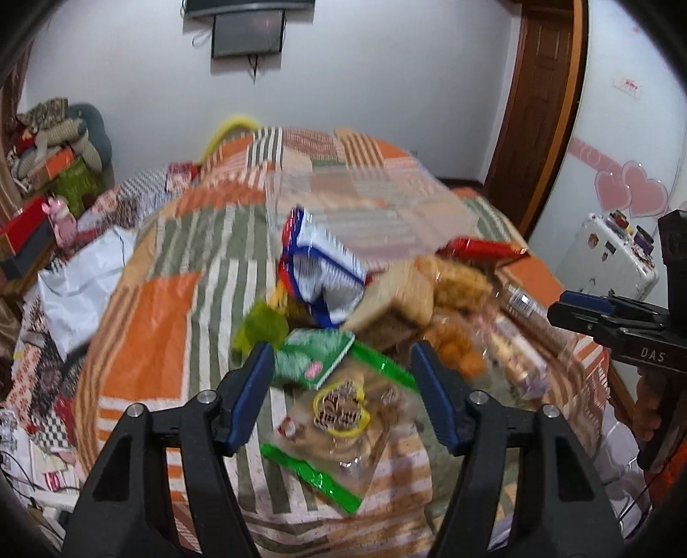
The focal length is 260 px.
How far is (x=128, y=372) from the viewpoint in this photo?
0.20 meters

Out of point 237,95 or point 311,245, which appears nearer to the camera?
point 311,245

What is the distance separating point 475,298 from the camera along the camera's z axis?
239mm

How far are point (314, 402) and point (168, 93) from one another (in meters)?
1.74

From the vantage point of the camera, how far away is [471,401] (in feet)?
0.23

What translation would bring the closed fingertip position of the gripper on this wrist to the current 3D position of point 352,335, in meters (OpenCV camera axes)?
(0.007, 0.010, 0.068)

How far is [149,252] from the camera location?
341mm

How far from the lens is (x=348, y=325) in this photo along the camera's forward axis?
0.21 meters

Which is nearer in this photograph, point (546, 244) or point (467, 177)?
point (546, 244)

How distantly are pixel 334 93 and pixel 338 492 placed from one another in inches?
70.94

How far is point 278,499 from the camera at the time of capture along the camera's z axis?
0.424 feet

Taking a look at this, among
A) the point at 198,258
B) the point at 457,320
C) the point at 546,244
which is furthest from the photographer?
the point at 546,244

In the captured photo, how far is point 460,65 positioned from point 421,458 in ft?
7.52

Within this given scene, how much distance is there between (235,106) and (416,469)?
1.73 metres

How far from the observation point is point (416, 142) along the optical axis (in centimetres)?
181.0

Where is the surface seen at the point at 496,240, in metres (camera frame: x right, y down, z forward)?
(0.273, -0.066, 0.415)

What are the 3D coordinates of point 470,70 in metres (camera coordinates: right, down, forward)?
(0.996, -1.630, 1.417)

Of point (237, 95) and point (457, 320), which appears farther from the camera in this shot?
point (237, 95)

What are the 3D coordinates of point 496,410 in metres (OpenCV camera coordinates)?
(0.046, 0.040, 0.063)

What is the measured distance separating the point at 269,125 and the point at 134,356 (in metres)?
1.58

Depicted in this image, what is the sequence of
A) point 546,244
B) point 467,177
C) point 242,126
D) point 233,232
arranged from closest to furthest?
point 233,232, point 546,244, point 242,126, point 467,177

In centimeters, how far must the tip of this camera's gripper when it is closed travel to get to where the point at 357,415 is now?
4.5

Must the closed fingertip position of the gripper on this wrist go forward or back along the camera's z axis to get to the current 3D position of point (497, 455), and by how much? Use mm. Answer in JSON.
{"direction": "back", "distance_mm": 84}

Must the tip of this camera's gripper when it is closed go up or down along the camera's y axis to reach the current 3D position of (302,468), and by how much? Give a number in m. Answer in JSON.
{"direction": "down", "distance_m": 0.078}

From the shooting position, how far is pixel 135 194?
0.75m

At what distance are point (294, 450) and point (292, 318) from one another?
0.13m

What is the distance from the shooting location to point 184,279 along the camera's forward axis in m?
0.30
